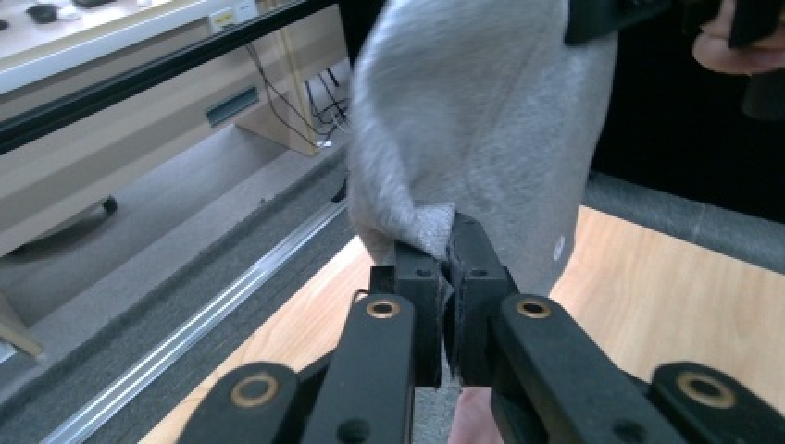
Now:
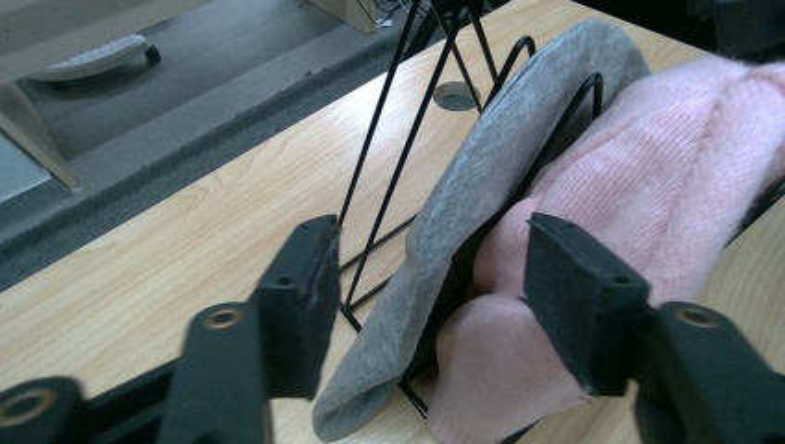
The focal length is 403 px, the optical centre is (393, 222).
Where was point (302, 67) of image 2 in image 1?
[256, 196]
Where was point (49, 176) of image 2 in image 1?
[12, 351]
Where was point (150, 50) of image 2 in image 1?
[108, 201]
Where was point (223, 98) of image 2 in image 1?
[184, 238]
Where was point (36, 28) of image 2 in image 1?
[5, 218]
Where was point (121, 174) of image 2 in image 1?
[89, 332]
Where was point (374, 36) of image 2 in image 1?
[318, 157]
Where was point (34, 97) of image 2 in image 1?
out of view
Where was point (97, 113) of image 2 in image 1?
[57, 272]
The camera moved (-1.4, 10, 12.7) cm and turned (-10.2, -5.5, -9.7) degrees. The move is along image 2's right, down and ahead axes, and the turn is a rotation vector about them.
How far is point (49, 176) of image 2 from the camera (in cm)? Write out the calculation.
Match in image 1: (12, 351)
Lens distortion: small
With the camera's turn undone = (12, 351) rotated by (10.2, 5.5, 9.7) degrees = (79, 213)
Disparity in y = 213 - 176 = 37 px
Pixels from centre = 213 - 222 = -9 px
Depth = (focal length · move down - pixels from centre · move ahead) / disparity = (403 · 10 - (-9) · 12.7) / 37 = (4030 - (-114.3)) / 37 = 4144.3 / 37 = 112.0 cm
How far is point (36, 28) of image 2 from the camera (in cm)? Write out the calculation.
Match in image 1: (5, 218)
Lens distortion: small
With the camera's turn undone = (5, 218) rotated by (10.2, 5.5, 9.7) degrees = (75, 89)
Disparity in y = 89 - 28 = 61 px
Pixels from centre = 89 - 222 = -133 px
Depth = (focal length · move down - pixels from centre · move ahead) / disparity = (403 · 10 - (-133) · 12.7) / 61 = (4030 - (-1689.1)) / 61 = 5719.1 / 61 = 93.8 cm
